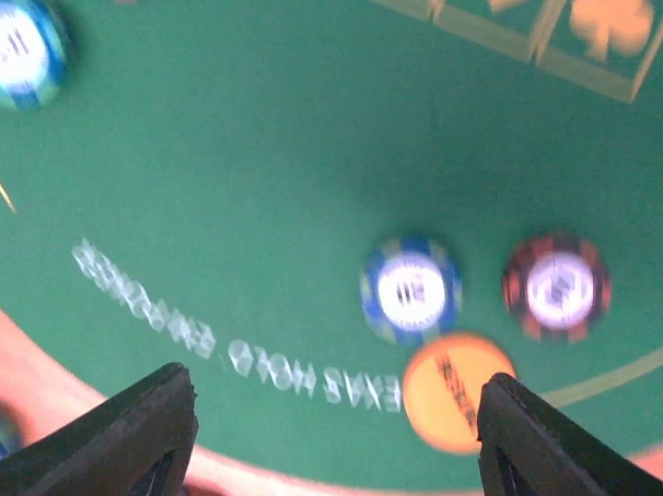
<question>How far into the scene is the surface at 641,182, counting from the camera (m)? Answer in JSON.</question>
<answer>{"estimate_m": 0.174}</answer>
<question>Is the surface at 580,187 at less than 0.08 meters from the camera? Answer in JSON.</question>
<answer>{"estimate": false}</answer>
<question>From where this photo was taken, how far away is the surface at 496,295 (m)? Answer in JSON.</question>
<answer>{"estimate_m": 0.182}</answer>
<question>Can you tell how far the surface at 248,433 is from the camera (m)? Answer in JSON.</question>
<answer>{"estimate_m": 0.195}</answer>
